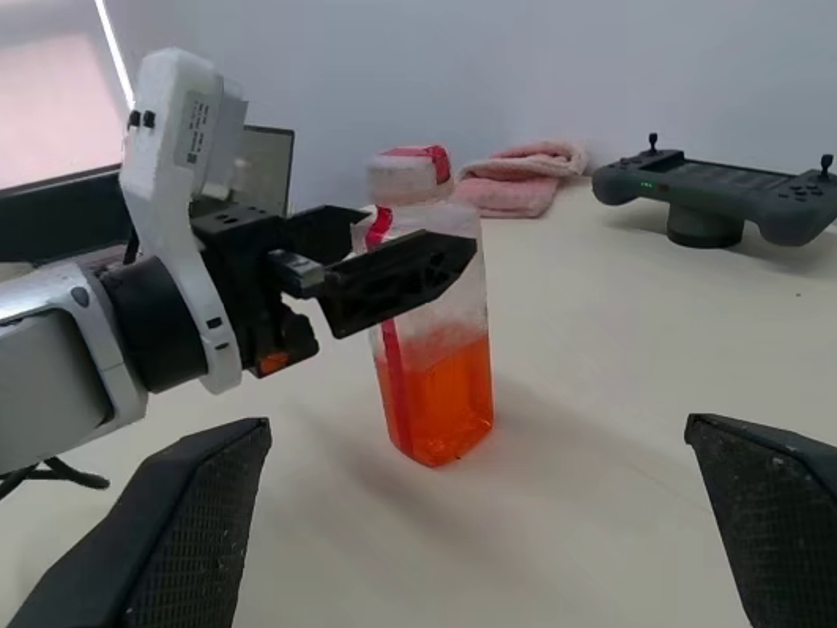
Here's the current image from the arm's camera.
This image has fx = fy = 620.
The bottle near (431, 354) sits 0.32 m from the camera.
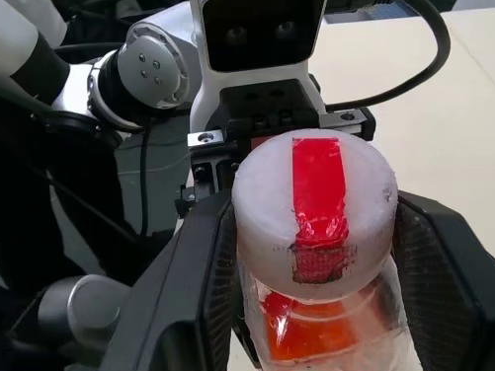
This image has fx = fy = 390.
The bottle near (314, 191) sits 0.08 m from the camera.
